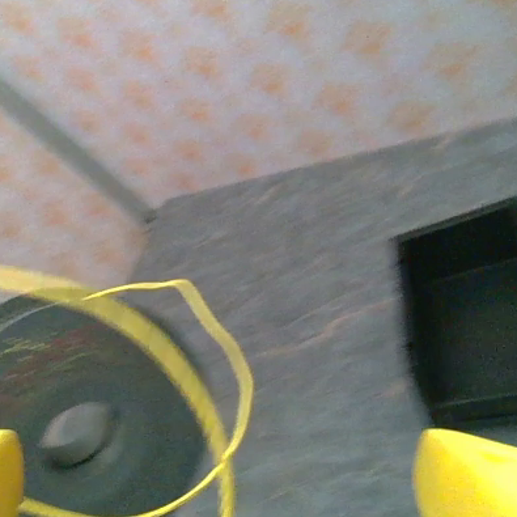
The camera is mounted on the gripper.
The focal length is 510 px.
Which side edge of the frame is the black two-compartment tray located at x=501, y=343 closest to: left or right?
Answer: Right
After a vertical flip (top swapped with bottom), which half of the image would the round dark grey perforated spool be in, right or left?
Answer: Left
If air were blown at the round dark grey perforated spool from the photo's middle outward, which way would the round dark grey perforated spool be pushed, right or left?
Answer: Left
